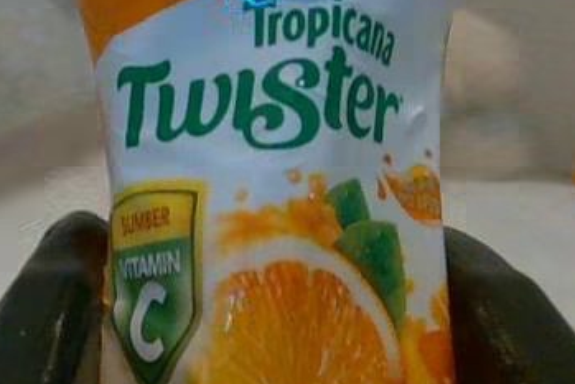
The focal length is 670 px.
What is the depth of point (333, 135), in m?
0.072
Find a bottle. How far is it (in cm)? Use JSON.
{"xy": [269, 177], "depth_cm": 7.1}
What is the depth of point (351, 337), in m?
0.069
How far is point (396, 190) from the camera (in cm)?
7.6
